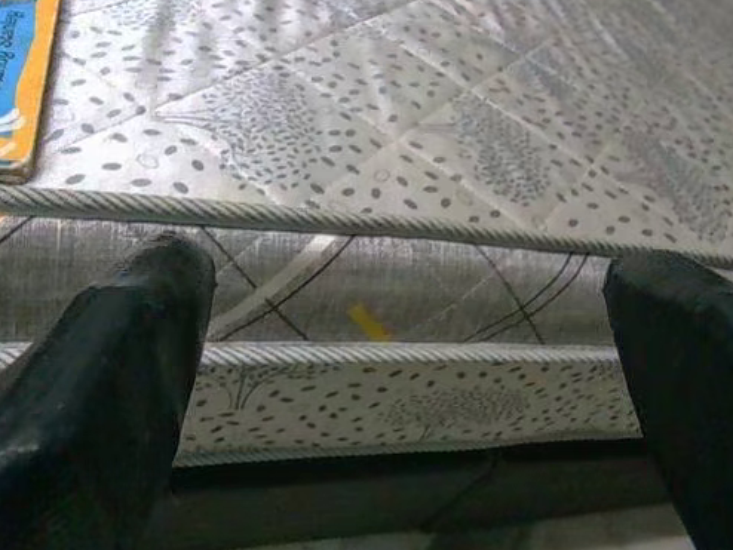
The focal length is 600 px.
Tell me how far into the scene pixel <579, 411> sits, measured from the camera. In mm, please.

458

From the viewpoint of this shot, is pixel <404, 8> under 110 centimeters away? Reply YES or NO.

YES.

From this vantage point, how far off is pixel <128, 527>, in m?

0.071

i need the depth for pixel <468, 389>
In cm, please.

39.3

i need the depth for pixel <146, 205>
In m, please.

0.273

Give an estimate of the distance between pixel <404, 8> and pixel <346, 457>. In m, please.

0.362

